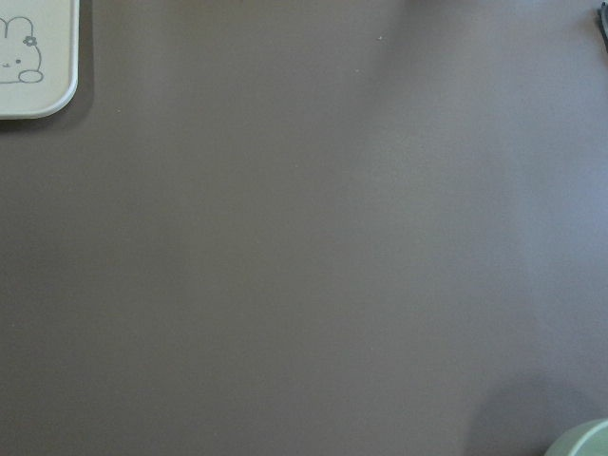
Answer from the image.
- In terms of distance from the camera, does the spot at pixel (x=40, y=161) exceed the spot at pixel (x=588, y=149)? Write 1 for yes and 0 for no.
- 0
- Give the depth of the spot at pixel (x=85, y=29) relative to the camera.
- about 14.6 inches
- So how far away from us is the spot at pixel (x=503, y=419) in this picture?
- about 13.6 inches
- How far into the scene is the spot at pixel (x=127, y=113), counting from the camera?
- about 14.2 inches
